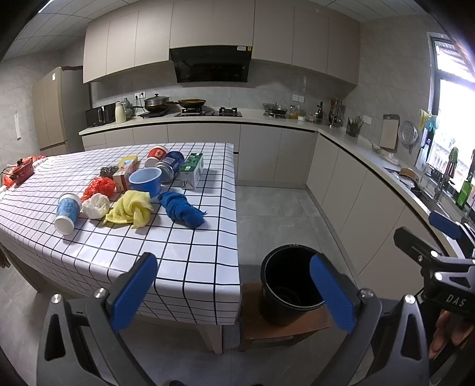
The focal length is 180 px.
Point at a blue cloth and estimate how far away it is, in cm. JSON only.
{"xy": [182, 209], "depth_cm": 33.3}
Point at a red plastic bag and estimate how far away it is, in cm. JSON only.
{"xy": [99, 187], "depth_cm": 37.7}
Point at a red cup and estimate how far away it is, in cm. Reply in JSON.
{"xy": [156, 155], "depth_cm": 51.7}
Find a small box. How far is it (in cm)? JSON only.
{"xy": [125, 174], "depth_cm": 42.3}
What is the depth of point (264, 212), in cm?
177.9
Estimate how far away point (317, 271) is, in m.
0.095
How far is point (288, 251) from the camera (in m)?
0.572
